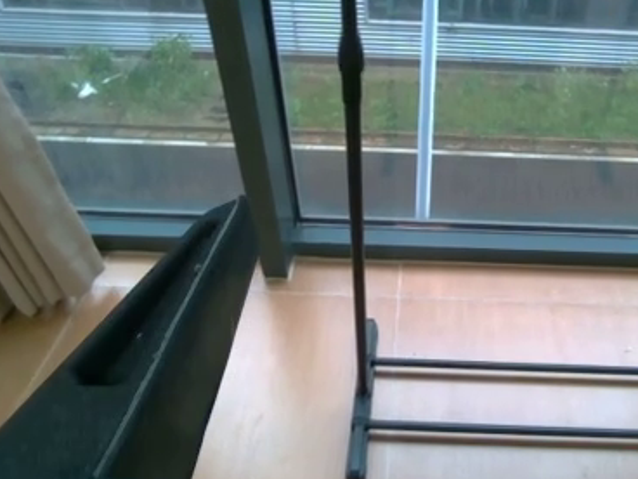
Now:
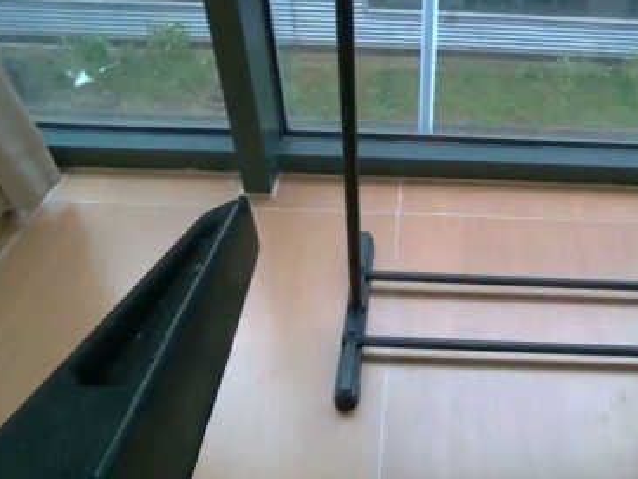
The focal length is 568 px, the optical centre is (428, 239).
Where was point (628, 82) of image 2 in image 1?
[625, 92]
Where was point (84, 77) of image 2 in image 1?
[88, 88]
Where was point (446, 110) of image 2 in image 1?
[446, 123]
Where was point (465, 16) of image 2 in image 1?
[464, 27]
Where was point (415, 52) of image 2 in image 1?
[415, 63]
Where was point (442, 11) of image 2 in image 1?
[442, 22]
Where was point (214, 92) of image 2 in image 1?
[216, 103]
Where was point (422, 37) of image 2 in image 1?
[421, 48]
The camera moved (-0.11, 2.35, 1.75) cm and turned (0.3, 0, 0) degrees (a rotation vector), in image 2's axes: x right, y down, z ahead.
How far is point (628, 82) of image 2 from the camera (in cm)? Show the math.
Same point in image 1: (625, 92)
Lens distortion: small
With the camera's turn undone = (625, 92) rotated by (-0.3, 0, 0) degrees = (625, 95)
Disparity in y = 95 - 82 = 13 px
Pixels from centre = 95 - 239 = -144 px
Depth = (focal length * move down - pixels from centre * move ahead) / disparity = (568 * 2.35 - (-144) * 1.75) / 13 = (1334.8 - (-252)) / 13 = 1586.8 / 13 = 122.1 cm
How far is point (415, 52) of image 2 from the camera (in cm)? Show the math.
Same point in image 1: (415, 63)
Lens distortion: small
With the camera's turn undone = (415, 63) rotated by (-0.3, 0, 0) degrees = (415, 66)
Disparity in y = 66 - 52 = 14 px
Pixels from centre = 66 - 239 = -173 px
Depth = (focal length * move down - pixels from centre * move ahead) / disparity = (568 * 2.35 - (-173) * 1.75) / 14 = (1334.8 - (-302.75)) / 14 = 1637.55 / 14 = 117.0 cm
